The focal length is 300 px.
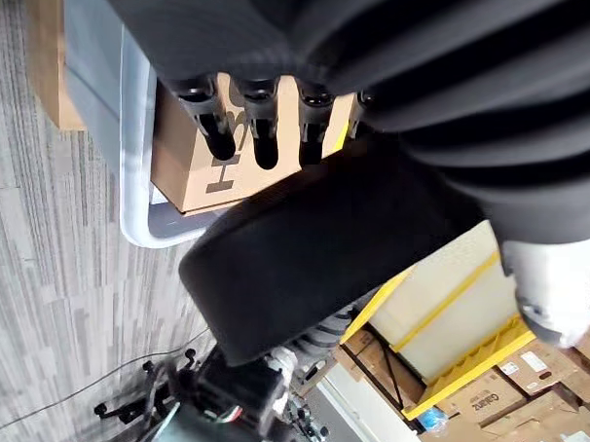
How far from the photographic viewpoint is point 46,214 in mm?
801

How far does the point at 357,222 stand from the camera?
13.2cm

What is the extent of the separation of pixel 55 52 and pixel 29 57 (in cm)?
14.7

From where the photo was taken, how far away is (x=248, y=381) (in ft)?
0.637

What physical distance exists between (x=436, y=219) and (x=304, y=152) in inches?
3.67

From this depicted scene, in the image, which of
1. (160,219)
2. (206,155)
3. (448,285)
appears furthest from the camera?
(448,285)

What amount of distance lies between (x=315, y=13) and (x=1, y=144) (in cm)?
85.9

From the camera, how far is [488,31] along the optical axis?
1.71 inches

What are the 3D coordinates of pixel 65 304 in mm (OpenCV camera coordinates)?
(-792, 289, 1043)

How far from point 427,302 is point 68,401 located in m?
2.326

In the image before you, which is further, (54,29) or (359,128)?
(54,29)

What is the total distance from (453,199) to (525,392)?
2204mm

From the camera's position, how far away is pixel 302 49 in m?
0.063

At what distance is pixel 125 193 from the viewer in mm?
369

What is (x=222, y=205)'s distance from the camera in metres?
0.385

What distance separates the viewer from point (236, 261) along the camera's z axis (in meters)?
0.140

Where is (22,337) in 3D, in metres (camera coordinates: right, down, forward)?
(-0.910, 0.390, 0.999)

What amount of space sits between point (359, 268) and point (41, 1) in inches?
26.66

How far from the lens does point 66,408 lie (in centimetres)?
148.2

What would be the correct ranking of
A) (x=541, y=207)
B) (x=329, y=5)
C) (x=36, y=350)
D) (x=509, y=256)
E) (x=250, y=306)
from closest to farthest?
(x=329, y=5) < (x=541, y=207) < (x=509, y=256) < (x=250, y=306) < (x=36, y=350)

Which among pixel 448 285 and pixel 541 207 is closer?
pixel 541 207

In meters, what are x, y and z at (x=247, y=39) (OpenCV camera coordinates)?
(-0.010, -0.038, 0.066)
